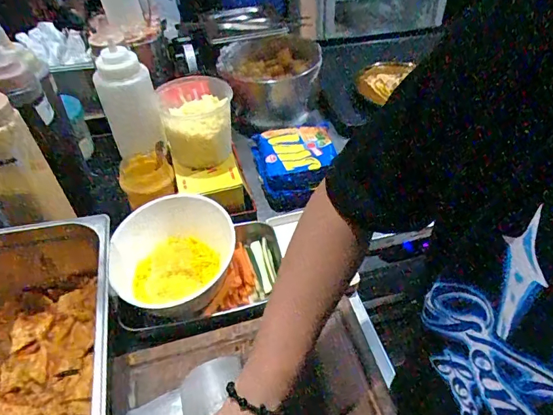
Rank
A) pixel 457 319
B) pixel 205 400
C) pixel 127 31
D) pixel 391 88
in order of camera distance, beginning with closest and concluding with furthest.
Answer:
pixel 457 319, pixel 205 400, pixel 127 31, pixel 391 88

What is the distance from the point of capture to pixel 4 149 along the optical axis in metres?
0.539

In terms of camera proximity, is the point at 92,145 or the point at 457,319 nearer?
the point at 457,319

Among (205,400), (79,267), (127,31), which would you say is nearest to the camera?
(205,400)

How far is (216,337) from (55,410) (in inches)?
7.57

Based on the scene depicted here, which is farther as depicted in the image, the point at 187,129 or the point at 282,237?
the point at 282,237

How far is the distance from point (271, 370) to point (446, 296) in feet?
0.544

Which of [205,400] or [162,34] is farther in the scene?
[162,34]

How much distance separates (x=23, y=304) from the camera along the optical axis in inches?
23.33

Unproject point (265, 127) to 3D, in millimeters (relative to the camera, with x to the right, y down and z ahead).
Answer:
(-22, -165, 896)

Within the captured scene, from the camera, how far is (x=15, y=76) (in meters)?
0.567

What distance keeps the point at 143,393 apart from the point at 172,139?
33.8 cm

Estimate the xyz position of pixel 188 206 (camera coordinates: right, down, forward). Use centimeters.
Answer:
(-12.7, -0.2, 63.6)

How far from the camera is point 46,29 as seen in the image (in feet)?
2.883

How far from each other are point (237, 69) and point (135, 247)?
43.2 centimetres

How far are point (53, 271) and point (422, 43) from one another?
92.5cm

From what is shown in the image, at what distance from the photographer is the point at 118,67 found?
1.990ft

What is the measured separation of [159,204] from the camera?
62.7 centimetres

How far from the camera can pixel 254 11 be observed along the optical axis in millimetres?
1046

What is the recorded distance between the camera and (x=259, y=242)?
2.238 feet

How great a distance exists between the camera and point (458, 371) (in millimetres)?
331

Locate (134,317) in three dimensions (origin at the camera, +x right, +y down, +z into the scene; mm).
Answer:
(-184, 143, 575)

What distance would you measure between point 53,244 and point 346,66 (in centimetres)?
65.9
